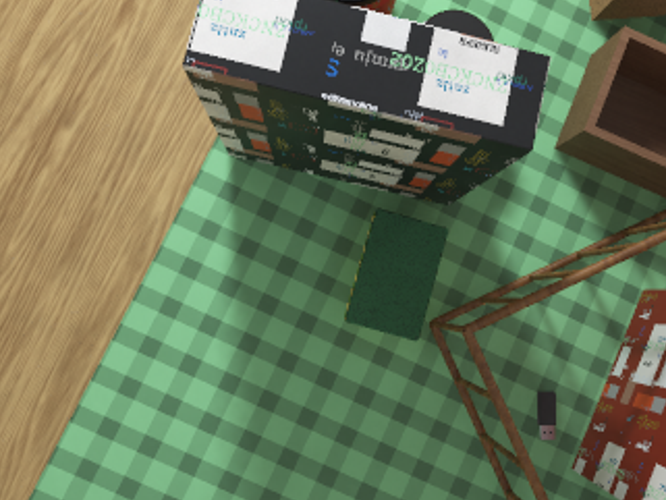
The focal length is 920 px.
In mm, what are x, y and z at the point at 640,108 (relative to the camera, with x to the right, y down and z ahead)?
(272, -125, 783)

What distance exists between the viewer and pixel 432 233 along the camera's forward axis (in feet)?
2.452

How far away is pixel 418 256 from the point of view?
0.746 metres

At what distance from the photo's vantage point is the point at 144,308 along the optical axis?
2.512 feet

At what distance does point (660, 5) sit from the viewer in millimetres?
757

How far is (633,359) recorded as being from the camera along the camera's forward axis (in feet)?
2.397

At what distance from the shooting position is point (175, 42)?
142.7cm

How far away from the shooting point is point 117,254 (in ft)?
4.619

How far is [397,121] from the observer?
48.8cm

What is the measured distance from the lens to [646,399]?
0.673 meters
